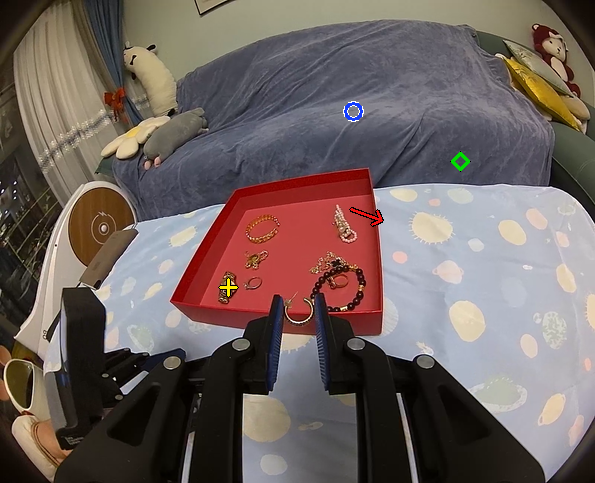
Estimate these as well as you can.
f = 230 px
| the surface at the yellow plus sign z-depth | 29 cm. |
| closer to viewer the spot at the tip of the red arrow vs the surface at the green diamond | The spot at the tip of the red arrow. |
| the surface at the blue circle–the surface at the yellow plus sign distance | 78 cm. |
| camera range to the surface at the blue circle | 75 cm. |
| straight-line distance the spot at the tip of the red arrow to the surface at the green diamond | 59 cm. |
